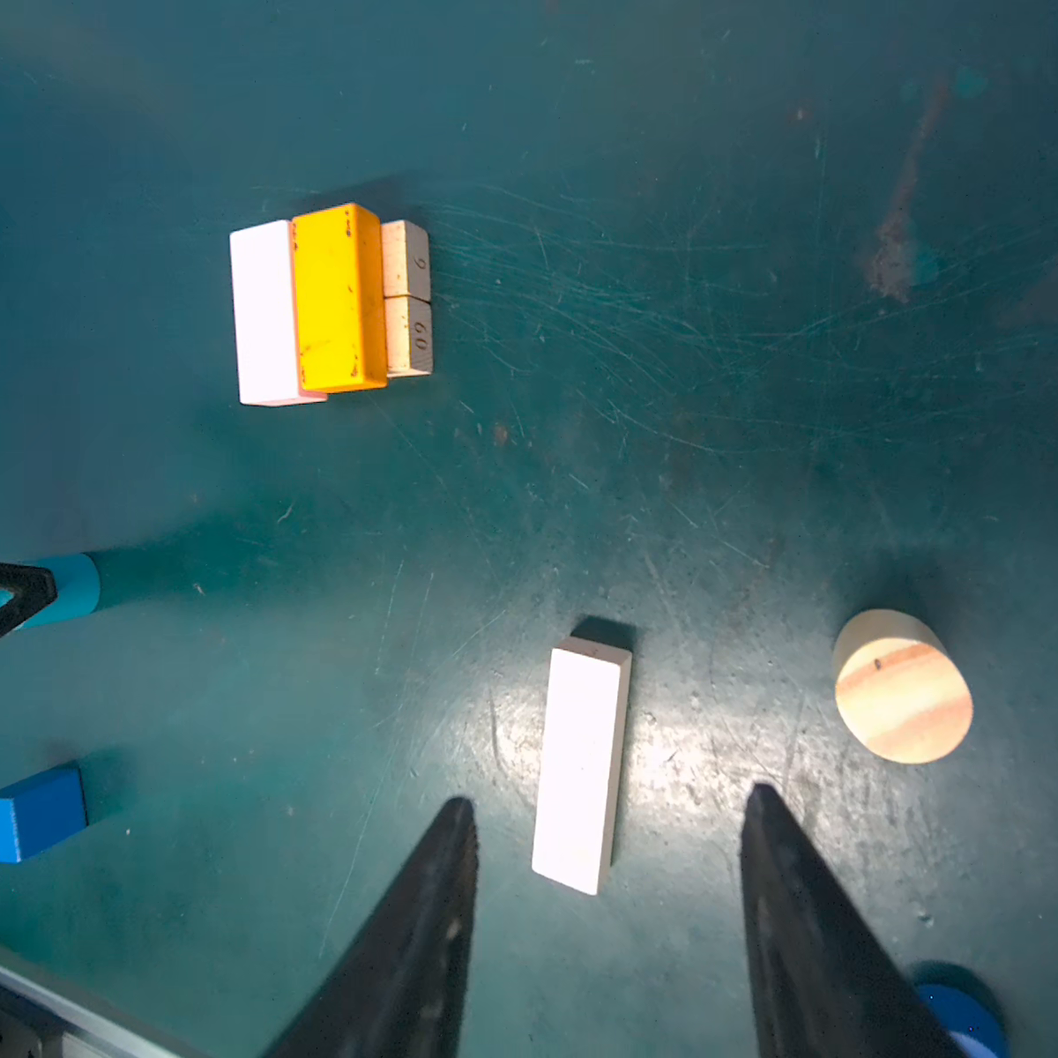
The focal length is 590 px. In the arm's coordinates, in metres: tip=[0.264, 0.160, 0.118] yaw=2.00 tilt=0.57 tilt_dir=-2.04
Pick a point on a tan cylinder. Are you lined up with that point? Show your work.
Tan cylinder: at (902, 696)
Where the gripper would land: (708, 642)
Error right in the picture ~ 0.052 m
Error up in the picture ~ 0.000 m
Picture right, in the arm's axes = (cos(yaw), sin(yaw)) = (cos(2.00), sin(2.00)) = (-0.416, 0.909)
Picture up, in the arm's axes = (-sin(yaw), cos(yaw)) = (-0.909, -0.416)
Move = error right * picture right + error up * picture up = 0.052 * (-0.416, 0.909) + 0.000 * (-0.909, -0.416) = (-0.022, 0.047) m
Target = tip + move = (0.264, 0.160) + (-0.022, 0.047) = (0.242, 0.207) m
Distance to move = sqrt((-0.022)**2 + 0.047**2) = 0.052 m
Lined up (within 0.02 m)? 0.052 >= 0.02, so no
